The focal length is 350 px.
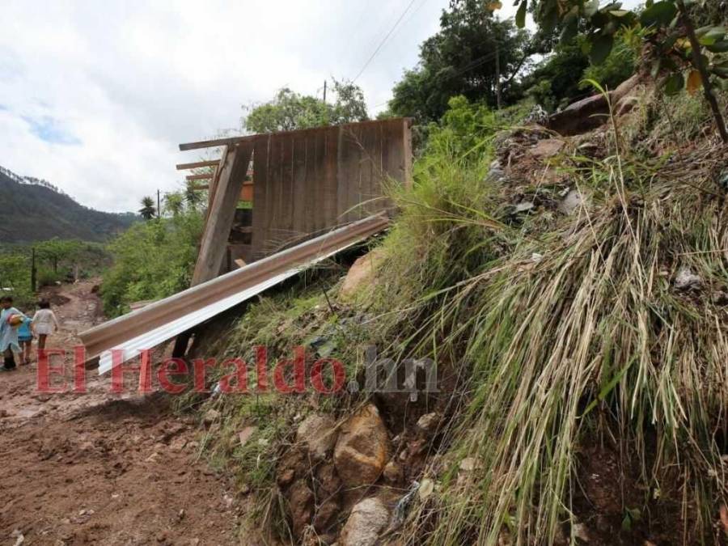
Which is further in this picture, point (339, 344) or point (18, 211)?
point (18, 211)

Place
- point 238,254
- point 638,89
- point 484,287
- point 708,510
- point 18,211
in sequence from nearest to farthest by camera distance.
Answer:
point 708,510 < point 484,287 < point 638,89 < point 238,254 < point 18,211

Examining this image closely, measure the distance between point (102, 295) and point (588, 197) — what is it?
14486mm

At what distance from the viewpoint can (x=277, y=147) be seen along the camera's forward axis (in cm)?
421

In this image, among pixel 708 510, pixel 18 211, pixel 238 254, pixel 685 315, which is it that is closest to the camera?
pixel 708 510

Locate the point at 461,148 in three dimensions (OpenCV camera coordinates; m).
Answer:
(0.69, -0.89, 2.50)

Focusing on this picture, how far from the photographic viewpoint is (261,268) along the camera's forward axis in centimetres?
307

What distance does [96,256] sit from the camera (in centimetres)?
2286

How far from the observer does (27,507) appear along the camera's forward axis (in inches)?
67.9

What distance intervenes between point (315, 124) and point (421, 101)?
6.65m

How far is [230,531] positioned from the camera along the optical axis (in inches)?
61.7

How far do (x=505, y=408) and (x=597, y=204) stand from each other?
37.1 inches

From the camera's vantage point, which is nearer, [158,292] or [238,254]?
[238,254]

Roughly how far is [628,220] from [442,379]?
2.93 ft

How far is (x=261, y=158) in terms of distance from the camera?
426cm

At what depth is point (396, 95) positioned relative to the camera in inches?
655

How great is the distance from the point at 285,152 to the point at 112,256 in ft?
42.5

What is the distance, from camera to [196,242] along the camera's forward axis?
24.0 ft

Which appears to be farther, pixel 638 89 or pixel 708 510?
pixel 638 89

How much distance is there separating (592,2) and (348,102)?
15.6 m

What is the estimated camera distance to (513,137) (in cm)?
270

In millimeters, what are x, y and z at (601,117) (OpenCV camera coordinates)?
(1982, -1297, 2936)

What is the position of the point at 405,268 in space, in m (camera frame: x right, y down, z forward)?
(0.21, -0.02, 1.76)
